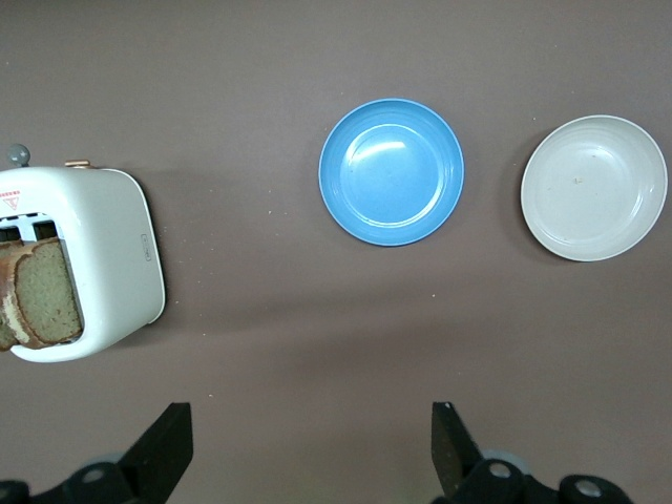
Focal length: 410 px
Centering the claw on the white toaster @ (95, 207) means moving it 27.3 cm left and 9.2 cm up.
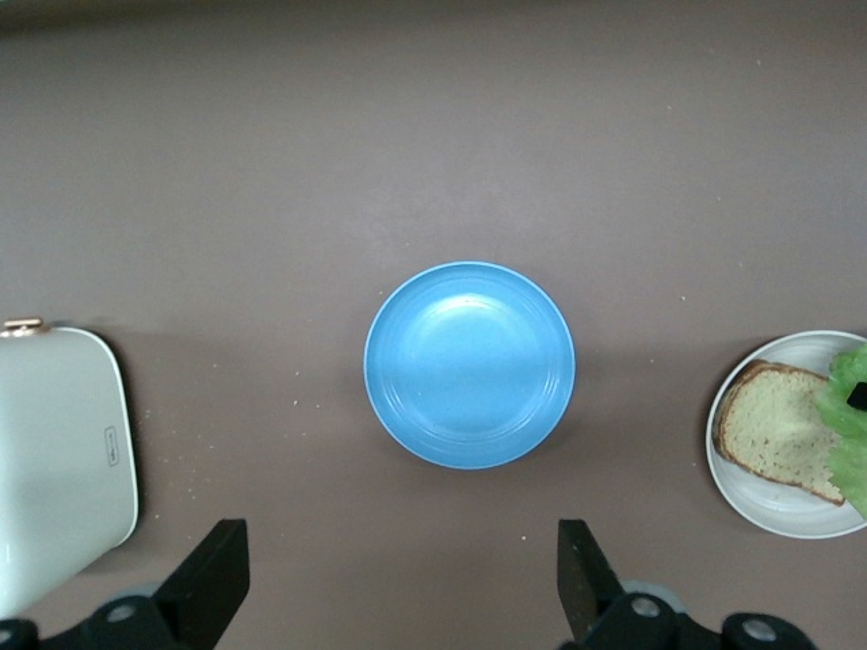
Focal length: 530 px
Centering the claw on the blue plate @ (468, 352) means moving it 3.9 cm right and 1.1 cm up.
